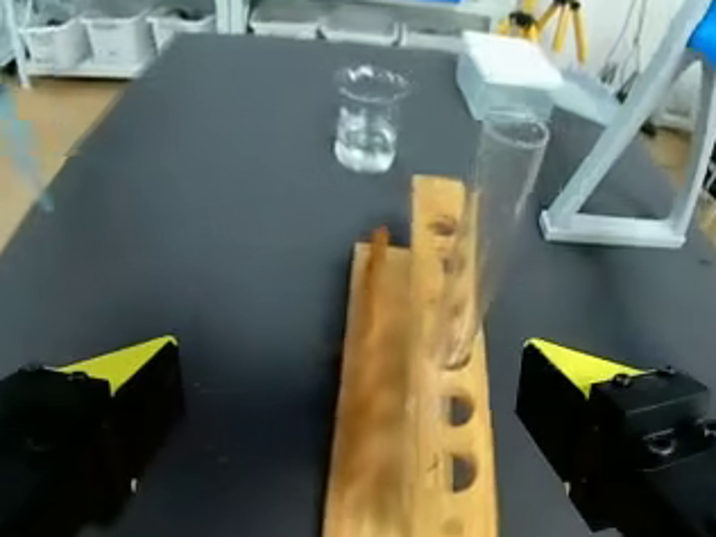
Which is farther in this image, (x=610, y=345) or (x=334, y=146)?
(x=334, y=146)

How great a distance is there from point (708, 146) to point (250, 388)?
413mm

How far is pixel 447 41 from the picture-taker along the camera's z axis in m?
1.94

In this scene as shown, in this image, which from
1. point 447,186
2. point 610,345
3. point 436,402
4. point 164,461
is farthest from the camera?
point 610,345

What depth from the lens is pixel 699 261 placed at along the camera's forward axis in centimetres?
40.1

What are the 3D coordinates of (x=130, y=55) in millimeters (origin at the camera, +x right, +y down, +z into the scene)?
(-1044, -924, 1833)

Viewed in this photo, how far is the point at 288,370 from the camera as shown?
1.008 feet

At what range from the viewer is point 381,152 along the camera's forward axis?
0.44m

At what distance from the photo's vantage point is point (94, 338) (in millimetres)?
300

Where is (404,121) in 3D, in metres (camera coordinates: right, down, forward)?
(0.054, -0.167, 0.527)

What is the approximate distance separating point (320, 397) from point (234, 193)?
0.691 feet

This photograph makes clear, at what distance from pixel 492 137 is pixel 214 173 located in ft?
1.15

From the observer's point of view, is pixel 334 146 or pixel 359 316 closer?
pixel 359 316

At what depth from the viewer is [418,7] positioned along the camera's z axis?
198.0cm

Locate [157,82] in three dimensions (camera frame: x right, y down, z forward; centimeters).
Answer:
(-26.1, -23.1, 54.4)

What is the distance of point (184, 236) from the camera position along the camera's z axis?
1.230 feet

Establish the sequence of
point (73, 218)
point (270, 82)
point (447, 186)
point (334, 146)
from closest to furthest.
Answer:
1. point (447, 186)
2. point (73, 218)
3. point (334, 146)
4. point (270, 82)

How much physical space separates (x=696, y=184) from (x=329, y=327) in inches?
13.86

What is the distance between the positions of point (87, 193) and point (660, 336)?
0.52 metres

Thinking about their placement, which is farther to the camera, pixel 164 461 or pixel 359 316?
pixel 359 316

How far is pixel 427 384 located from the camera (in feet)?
0.70

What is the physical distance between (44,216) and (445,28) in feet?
7.04

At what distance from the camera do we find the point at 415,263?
265 millimetres
